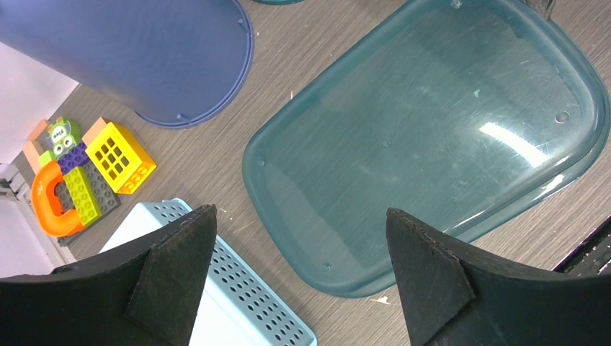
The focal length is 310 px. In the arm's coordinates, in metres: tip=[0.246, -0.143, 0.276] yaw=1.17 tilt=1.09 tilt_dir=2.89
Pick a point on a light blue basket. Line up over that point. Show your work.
Light blue basket: at (243, 306)
Going straight down, the gripper lands at: (348, 225)
Error right in the image ≈ -0.121 m
Error up in the image ≈ -0.089 m
Image right, in the arm's axes = (cos(yaw), sin(yaw)) = (cos(1.17), sin(1.17)) = (0.390, 0.921)
Image up, in the arm's axes = (-sin(yaw), cos(yaw)) = (-0.921, 0.390)
Move = error right × image right + error up × image up = -0.121 × (0.390, 0.921) + (-0.089) × (-0.921, 0.390) = (0.035, -0.146) m
Target = tip + move = (0.246, -0.143) + (0.035, -0.146) = (0.281, -0.289) m
Length of the move = √(0.035² + (-0.146)²) = 0.150 m
Lined up before the move (within 0.02 m)? 0.150 ≥ 0.02, so no
